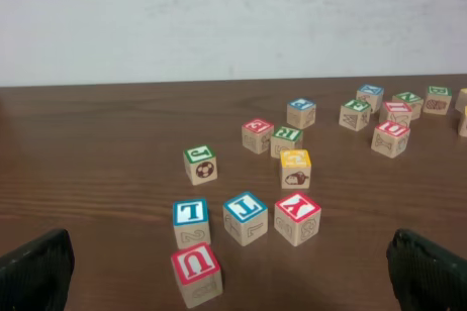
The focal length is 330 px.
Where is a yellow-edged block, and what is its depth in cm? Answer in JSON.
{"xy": [295, 167], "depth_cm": 33.9}
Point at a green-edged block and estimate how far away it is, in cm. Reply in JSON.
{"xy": [200, 164], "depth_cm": 35.7}
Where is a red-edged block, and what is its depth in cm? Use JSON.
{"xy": [296, 217], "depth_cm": 28.0}
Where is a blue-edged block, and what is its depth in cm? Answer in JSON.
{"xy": [192, 218], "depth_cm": 28.5}
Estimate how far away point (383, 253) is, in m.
0.278
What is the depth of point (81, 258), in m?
0.292
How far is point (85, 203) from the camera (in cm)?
35.4
